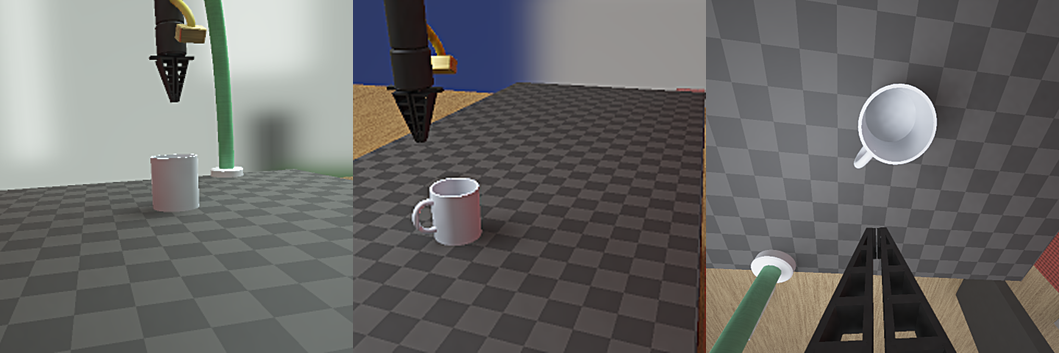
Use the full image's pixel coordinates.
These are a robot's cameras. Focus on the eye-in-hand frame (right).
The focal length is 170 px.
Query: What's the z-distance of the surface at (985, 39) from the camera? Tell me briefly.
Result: It's about 0.225 metres away.
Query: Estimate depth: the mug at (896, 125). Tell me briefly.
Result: Maybe 0.265 metres.
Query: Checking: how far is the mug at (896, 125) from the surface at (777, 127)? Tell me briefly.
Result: approx 0.183 metres
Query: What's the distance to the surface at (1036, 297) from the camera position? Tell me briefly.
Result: Looks like 1.893 metres.
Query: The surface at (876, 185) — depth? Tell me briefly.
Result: Roughly 0.316 metres.
